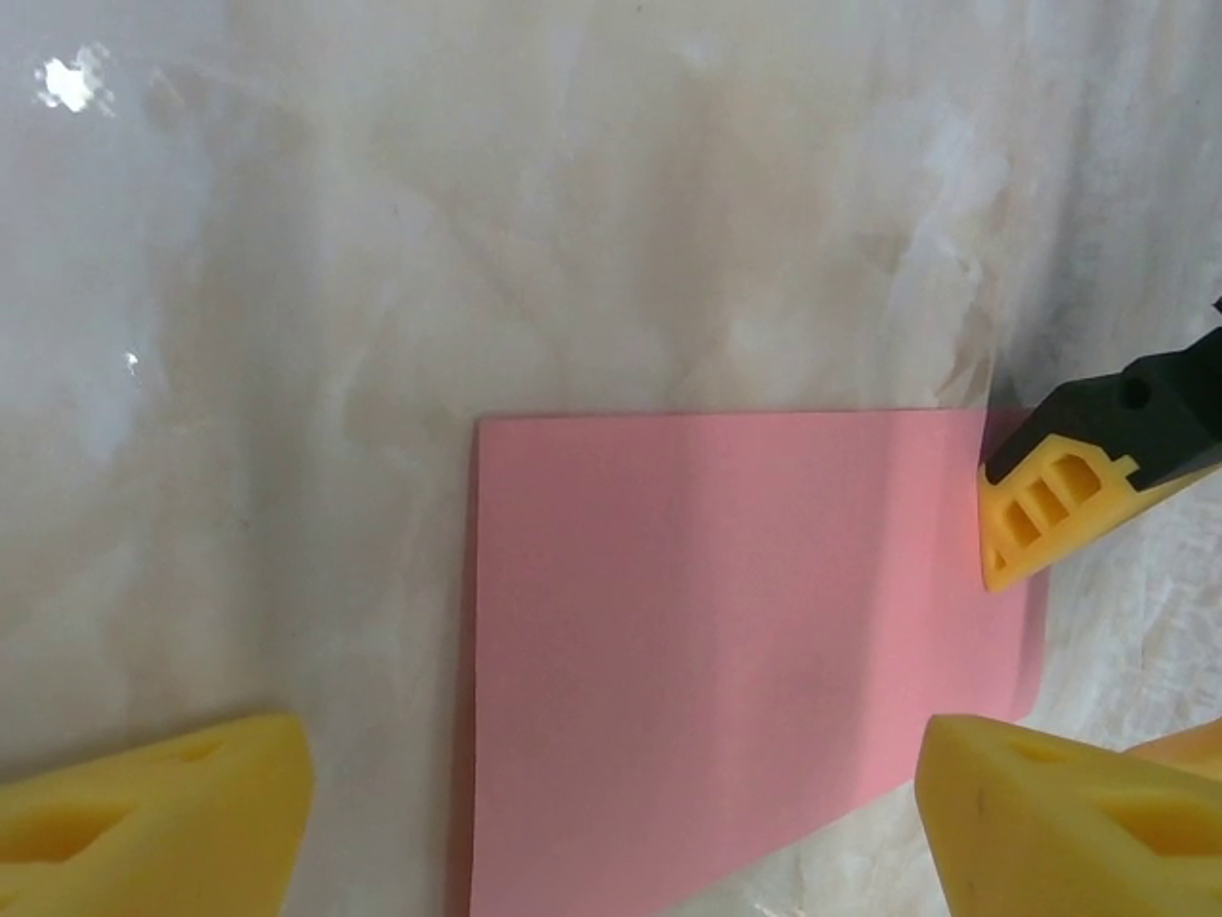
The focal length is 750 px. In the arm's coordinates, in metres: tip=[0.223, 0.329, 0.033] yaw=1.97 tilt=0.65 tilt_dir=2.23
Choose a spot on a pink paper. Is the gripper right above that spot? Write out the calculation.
Pink paper: at (732, 606)
Going straight down, the gripper lands at: (514, 661)
Offset right in the image ≈ 0.046 m
Offset up in the image ≈ -0.005 m (as if seen from straight overhead; perspective puts the point's pixel above the landing spot)
Image right, in the arm's axes = (cos(yaw), sin(yaw)) = (cos(1.97), sin(1.97)) = (-0.389, 0.921)
Image up, in the arm's axes = (-sin(yaw), cos(yaw)) = (-0.921, -0.389)
Move = offset right · image right + offset up · image up = 0.046 · (-0.389, 0.921) + (-0.005) · (-0.921, -0.389) = (-0.013, 0.044) m
Goal = tip + move = (0.223, 0.329) + (-0.013, 0.044) = (0.210, 0.373) m
Distance to move = √((-0.013)² + 0.044²) = 0.046 m
Lined up (within 0.02 m)? 0.046 ≥ 0.02, so no
